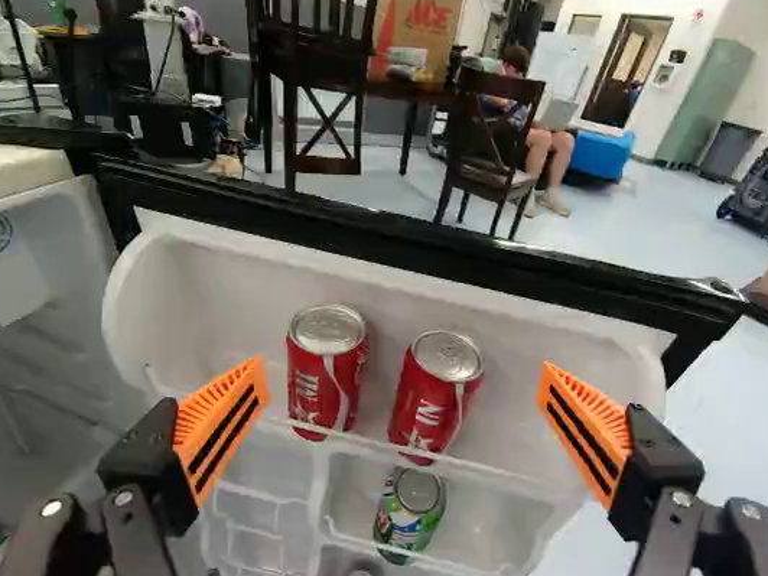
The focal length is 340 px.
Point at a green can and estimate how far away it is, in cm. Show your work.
Position in the image: (410, 513)
Opposite edges: (378, 509), (438, 525)
Apparent size = sqrt((438 - 378)^2 + (525 - 509)^2) = 62 px
Actual size ≈ 6.0 cm
Depth = focal length * actual size / apparent size = 340 * 6.0 / 62 = 32.9 cm
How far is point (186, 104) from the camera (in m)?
1.262
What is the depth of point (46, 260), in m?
0.299
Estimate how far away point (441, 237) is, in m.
0.234
